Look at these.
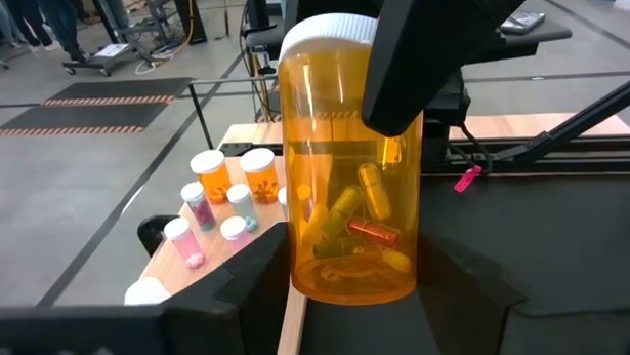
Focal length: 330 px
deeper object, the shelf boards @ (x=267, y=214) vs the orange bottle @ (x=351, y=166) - the shelf boards
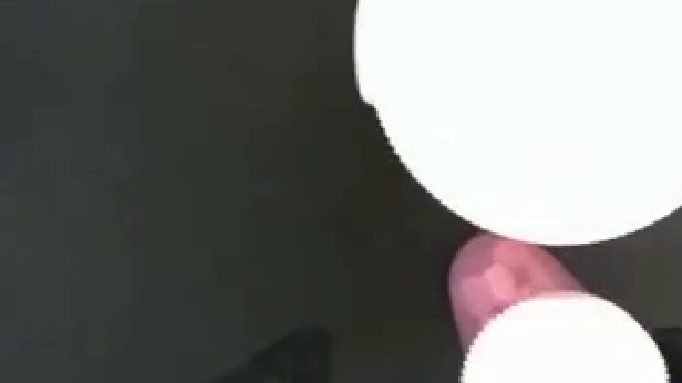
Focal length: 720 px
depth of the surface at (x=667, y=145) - 75 millimetres
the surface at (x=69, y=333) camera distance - 159 millimetres
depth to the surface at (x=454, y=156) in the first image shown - 534 millimetres
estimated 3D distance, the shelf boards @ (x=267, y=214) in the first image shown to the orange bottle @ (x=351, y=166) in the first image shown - 369 millimetres
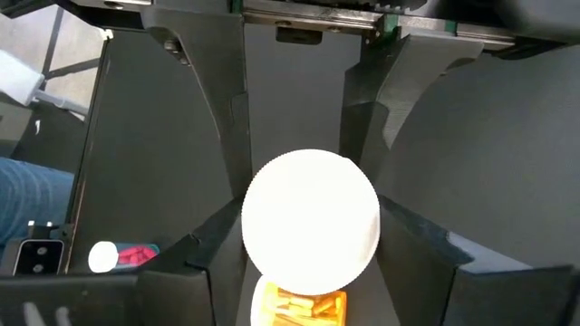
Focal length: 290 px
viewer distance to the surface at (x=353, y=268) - 92 millimetres
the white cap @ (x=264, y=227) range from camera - 91 millimetres
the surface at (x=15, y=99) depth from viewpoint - 858 millimetres
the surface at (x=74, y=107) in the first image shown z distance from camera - 3058 millimetres
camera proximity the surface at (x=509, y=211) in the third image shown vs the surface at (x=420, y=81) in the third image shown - the surface at (x=420, y=81) in the third image shown
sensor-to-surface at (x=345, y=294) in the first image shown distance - 88 millimetres
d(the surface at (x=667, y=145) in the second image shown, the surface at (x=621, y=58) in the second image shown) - 11 millimetres
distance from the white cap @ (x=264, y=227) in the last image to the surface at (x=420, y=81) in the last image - 71 millimetres
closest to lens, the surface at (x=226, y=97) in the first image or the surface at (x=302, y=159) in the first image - the surface at (x=302, y=159) in the first image
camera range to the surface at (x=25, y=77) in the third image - 864 millimetres
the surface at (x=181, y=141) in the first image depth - 2389 millimetres
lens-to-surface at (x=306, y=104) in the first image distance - 90 millimetres
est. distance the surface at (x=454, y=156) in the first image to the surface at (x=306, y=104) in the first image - 500 millimetres
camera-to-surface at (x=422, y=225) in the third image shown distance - 79 millimetres
